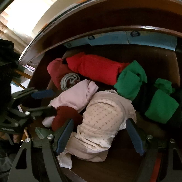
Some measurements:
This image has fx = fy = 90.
Q1. What depth would a depth sensor at the camera report for the beige dotted roll at column 105, row 123?
A1. Estimated at 9.5cm.

Q2. What depth would a depth sensor at the camera report for the spot at column 138, row 116?
A2. Estimated at 12.0cm.

Q3. What depth would a depth sensor at the camera report for the spot at column 124, row 79?
A3. Estimated at 11.5cm.

Q4. What depth would a depth sensor at the camera report for the spot at column 42, row 86?
A4. Estimated at 28.0cm.

